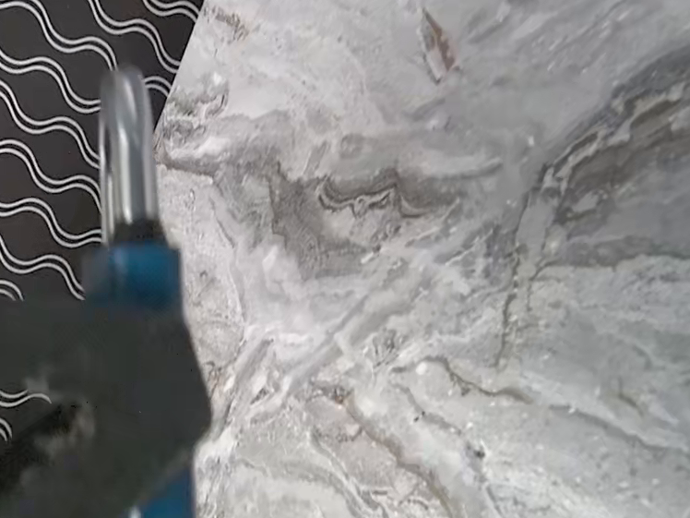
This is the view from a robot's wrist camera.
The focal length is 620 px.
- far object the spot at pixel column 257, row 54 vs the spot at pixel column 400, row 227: the spot at pixel column 257, row 54
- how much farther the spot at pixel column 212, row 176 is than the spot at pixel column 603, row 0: 0.154 m
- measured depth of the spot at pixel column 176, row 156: 0.511 m
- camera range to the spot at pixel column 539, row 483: 0.255 m
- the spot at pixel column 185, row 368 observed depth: 0.073 m
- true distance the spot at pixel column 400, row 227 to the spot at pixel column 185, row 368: 0.264 m
